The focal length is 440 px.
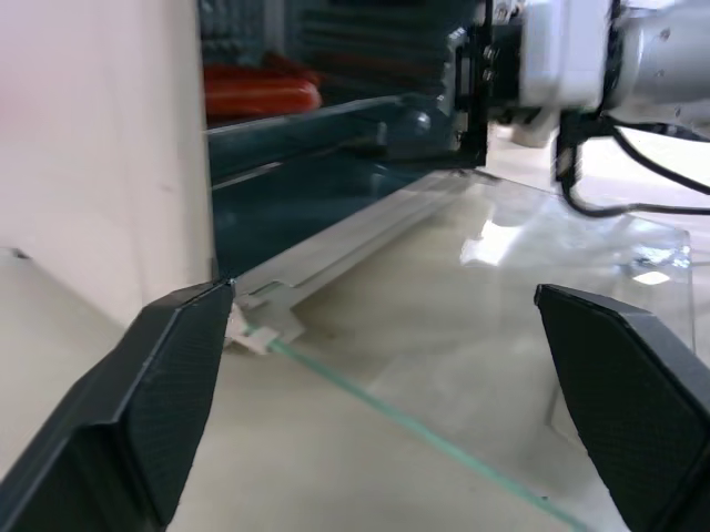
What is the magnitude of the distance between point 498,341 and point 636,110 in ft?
0.437

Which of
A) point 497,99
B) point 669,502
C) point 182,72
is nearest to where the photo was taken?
point 669,502

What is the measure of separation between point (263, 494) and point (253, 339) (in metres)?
0.055

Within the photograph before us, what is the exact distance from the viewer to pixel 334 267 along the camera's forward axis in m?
0.219

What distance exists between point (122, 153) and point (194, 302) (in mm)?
85

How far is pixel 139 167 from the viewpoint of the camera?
0.135m

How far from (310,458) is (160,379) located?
3.80 inches

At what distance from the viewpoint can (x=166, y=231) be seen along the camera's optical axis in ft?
0.460

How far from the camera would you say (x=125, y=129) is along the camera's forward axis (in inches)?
5.16

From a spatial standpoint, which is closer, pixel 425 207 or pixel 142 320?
pixel 142 320

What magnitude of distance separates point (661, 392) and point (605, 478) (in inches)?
0.86

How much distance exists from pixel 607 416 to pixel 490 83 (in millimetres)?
177

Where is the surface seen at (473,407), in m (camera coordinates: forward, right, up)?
(0.174, 0.048, -0.056)

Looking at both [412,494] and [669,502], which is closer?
[669,502]

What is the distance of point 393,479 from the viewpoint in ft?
0.468

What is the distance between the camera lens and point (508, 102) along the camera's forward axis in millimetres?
208

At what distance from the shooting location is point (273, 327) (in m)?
0.179

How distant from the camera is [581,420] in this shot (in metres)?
0.081

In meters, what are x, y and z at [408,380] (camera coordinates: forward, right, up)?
(0.184, 0.023, -0.048)

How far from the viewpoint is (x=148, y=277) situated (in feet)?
0.507

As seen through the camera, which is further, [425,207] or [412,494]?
[425,207]

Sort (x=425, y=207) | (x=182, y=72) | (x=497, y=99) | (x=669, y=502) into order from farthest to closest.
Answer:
(x=425, y=207), (x=497, y=99), (x=182, y=72), (x=669, y=502)

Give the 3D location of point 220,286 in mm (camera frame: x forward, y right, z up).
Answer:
(90, -27, -4)
